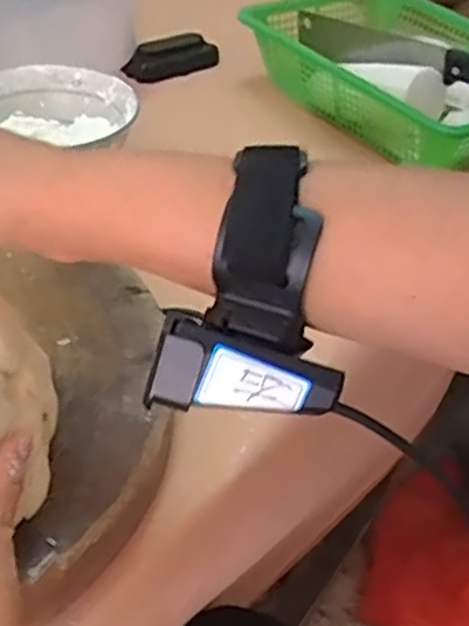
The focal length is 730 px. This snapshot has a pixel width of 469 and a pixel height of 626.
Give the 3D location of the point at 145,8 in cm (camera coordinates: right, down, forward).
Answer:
(-13.3, -45.3, 114.4)

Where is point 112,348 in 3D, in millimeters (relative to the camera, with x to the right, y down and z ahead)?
(-72, 22, 436)

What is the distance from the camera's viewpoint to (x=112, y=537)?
1.148 ft

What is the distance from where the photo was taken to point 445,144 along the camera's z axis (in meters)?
0.641

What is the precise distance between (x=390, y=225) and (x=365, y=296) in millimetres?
29

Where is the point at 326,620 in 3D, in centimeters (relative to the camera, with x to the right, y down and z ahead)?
(14.4, 47.8, 110.0)

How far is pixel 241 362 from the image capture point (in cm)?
28.2

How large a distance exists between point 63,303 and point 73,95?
27.9 centimetres

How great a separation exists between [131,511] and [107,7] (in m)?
0.567

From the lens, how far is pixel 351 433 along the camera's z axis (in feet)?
2.703

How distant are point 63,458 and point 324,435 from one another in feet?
1.638

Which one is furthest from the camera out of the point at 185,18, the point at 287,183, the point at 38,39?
the point at 185,18

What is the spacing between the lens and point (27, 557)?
0.326 m

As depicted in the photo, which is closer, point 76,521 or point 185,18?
point 76,521

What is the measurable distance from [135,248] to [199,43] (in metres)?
0.616

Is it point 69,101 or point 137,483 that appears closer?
point 137,483

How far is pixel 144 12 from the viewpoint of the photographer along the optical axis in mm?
1149

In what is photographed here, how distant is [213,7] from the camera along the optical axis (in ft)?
3.727

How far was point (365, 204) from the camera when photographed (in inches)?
10.13

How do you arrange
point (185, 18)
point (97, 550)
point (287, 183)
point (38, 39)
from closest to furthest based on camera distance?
point (287, 183), point (97, 550), point (38, 39), point (185, 18)

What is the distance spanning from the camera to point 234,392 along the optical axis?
28.4 cm

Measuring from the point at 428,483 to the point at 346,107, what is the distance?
70.6cm

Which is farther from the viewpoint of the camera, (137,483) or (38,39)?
(38,39)
